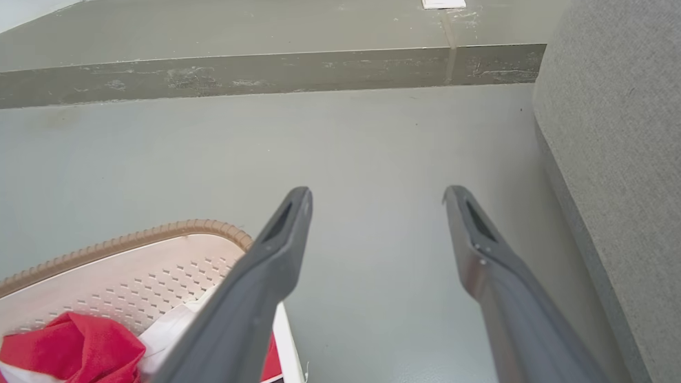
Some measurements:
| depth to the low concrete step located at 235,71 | 0.552 meters. |
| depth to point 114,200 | 0.486 meters. |
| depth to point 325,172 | 0.472 meters. |
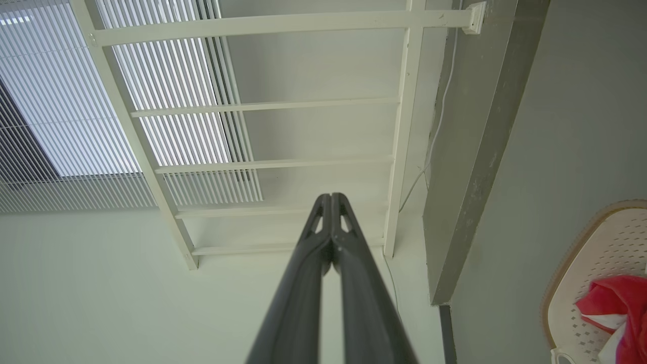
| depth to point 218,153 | 0.896 meters. |
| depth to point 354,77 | 0.924 meters. |
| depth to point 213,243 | 1.080 meters. |
